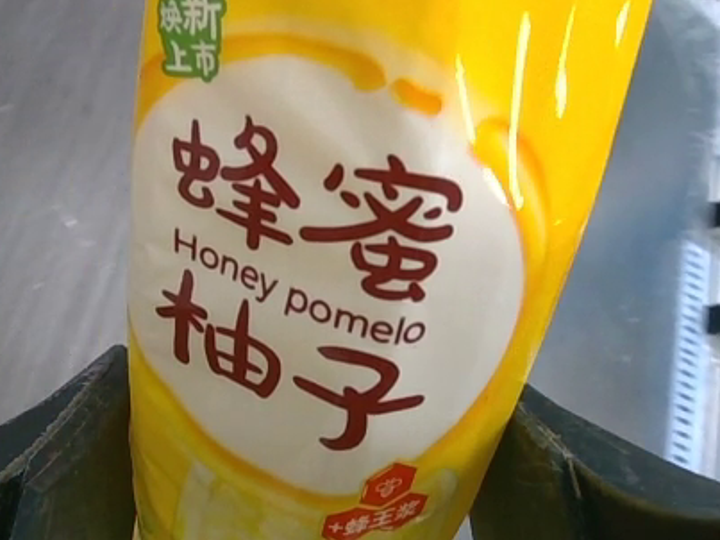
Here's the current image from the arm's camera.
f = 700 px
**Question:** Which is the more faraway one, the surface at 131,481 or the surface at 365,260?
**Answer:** surface at 131,481

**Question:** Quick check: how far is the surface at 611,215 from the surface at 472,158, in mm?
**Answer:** 593

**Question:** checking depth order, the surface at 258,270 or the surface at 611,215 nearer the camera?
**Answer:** surface at 258,270

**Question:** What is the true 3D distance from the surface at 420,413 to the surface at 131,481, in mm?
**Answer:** 59

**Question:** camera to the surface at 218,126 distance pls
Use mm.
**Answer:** 78

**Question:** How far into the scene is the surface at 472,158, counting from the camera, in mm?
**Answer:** 73

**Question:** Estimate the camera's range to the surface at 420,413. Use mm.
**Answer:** 88

